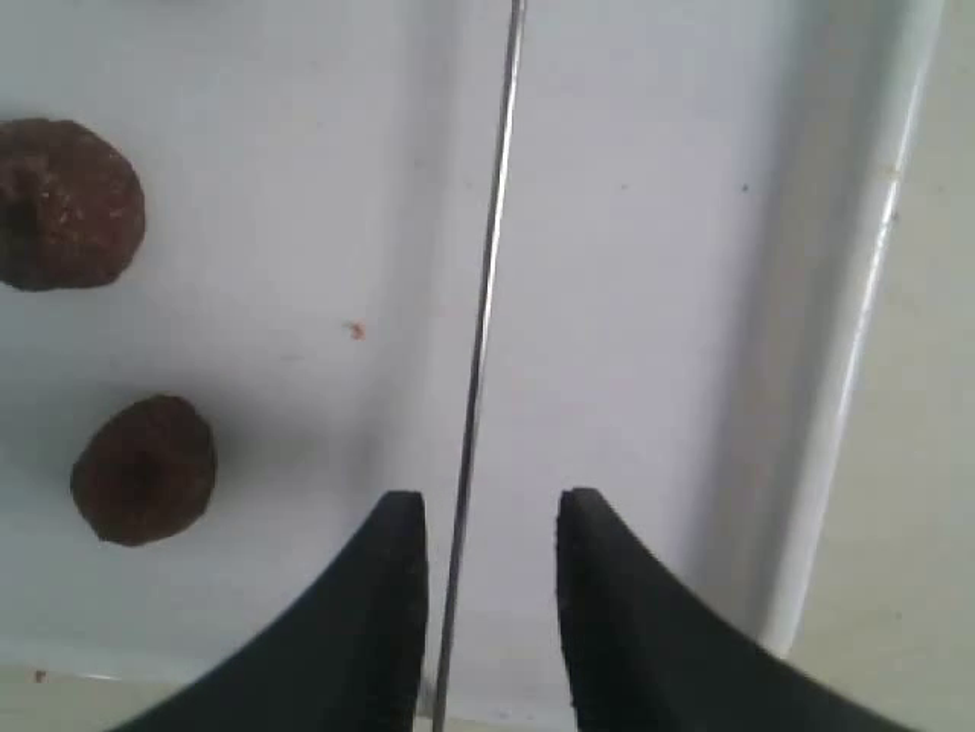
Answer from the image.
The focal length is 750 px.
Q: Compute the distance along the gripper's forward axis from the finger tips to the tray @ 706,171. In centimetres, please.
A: 3.7 centimeters
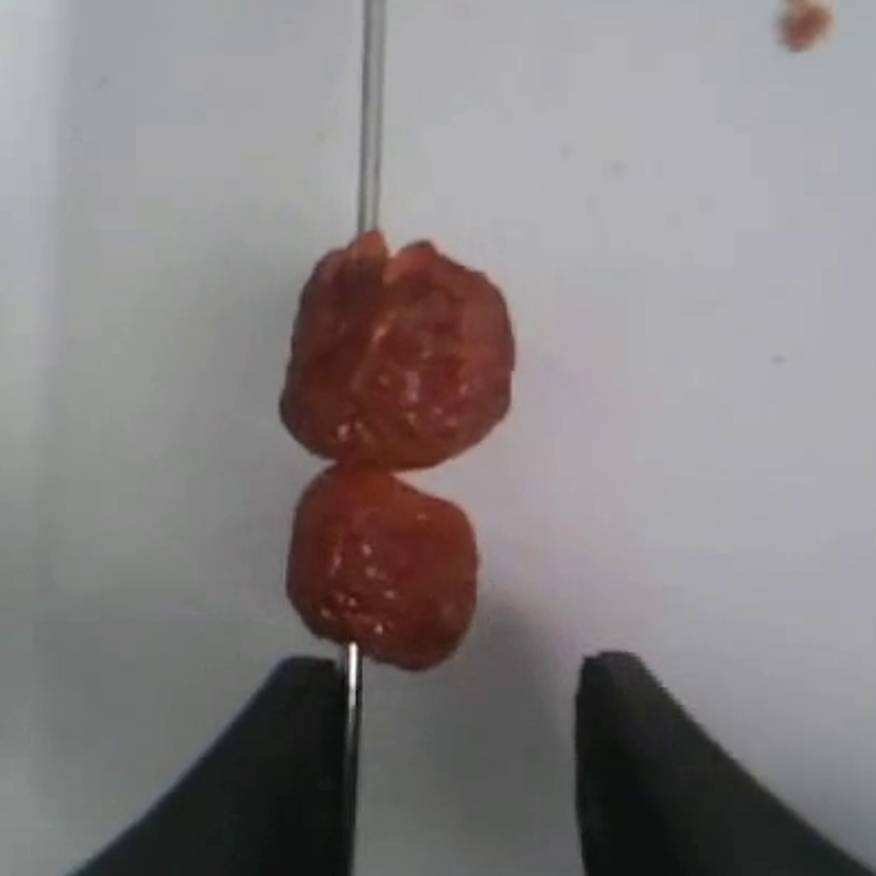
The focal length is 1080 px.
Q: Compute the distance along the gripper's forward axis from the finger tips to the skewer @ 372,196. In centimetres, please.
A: 6.0 centimeters
